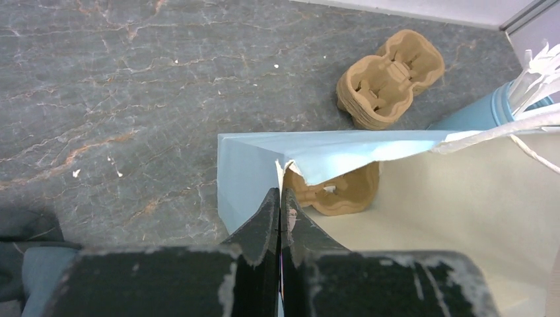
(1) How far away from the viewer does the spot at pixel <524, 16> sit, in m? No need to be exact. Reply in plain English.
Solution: I'd say 0.71 m.
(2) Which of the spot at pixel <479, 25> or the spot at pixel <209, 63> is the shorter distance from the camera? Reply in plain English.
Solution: It looks like the spot at pixel <209, 63> is nearer.
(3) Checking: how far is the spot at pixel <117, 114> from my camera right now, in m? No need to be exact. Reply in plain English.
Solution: Looks like 0.38 m.
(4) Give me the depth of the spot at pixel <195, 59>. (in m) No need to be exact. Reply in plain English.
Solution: 0.44 m, roughly.
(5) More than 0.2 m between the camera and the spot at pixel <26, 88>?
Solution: yep
